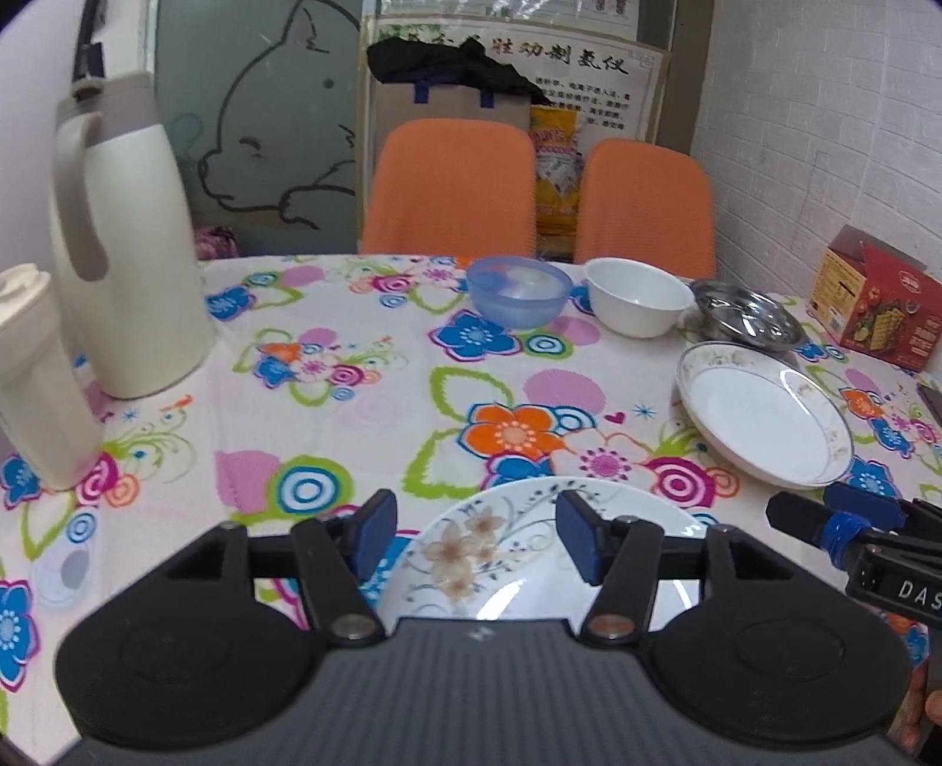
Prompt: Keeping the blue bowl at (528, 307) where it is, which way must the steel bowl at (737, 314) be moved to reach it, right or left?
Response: left

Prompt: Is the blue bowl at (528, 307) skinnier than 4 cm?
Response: No

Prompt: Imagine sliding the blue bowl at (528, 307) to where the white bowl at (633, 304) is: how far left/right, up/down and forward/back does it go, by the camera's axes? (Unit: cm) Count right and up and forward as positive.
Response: (9.4, 0.7, 0.7)

